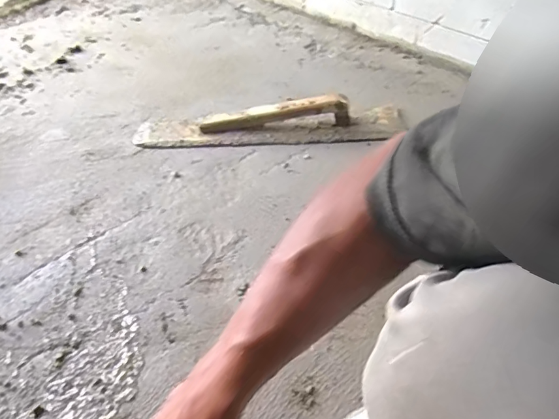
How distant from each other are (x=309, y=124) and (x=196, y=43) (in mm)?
506

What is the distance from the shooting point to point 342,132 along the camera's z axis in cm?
96.4

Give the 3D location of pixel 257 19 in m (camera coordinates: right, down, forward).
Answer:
(-0.069, -0.597, 1.374)

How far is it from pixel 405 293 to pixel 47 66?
4.118ft

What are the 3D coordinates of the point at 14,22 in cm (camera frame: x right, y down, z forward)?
(-84.0, -59.3, 139.0)

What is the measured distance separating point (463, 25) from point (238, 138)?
2.019ft

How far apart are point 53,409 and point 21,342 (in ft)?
0.420

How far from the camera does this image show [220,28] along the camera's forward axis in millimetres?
1334

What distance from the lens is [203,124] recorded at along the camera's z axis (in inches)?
37.87

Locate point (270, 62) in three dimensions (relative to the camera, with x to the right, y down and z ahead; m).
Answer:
(-0.026, -0.406, 1.209)

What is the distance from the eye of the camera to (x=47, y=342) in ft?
2.140

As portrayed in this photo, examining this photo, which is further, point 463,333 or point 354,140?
point 354,140

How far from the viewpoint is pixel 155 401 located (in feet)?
1.946

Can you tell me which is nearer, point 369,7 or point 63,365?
point 63,365

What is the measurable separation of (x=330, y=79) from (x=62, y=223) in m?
0.727

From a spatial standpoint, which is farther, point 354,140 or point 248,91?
point 248,91

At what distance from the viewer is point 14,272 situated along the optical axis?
0.741m

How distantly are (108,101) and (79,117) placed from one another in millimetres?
83

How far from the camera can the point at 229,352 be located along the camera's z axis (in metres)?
0.302

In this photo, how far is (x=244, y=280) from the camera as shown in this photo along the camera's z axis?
724 mm

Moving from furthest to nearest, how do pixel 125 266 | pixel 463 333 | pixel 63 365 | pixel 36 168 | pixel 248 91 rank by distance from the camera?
pixel 248 91 → pixel 36 168 → pixel 125 266 → pixel 63 365 → pixel 463 333

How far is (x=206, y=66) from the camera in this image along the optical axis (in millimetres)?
1185

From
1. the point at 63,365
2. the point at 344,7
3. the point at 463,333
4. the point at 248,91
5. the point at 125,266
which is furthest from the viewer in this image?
the point at 344,7
